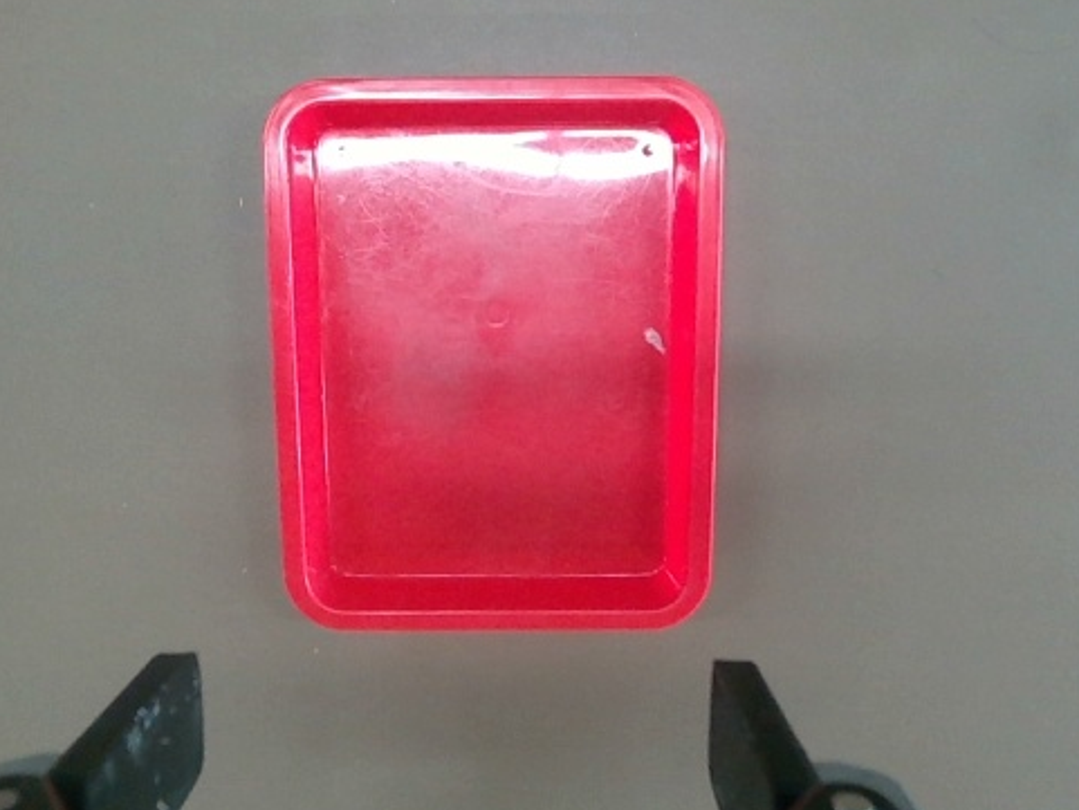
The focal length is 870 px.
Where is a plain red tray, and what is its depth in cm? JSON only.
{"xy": [499, 245], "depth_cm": 53.5}
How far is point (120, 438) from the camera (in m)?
0.557
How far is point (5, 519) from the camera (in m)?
0.566
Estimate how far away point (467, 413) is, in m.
0.552
